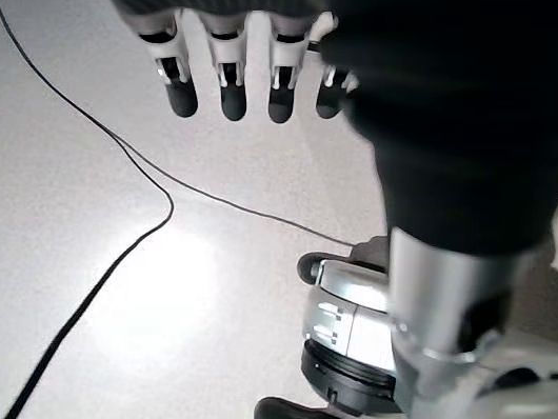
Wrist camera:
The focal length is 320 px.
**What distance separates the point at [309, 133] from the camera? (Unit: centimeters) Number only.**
65.8

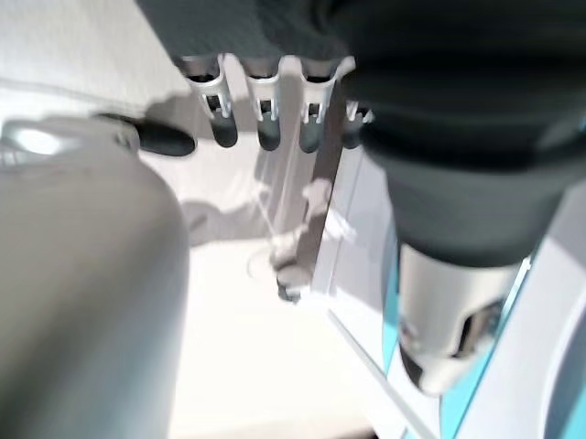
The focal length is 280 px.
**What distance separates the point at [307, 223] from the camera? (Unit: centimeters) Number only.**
73.5

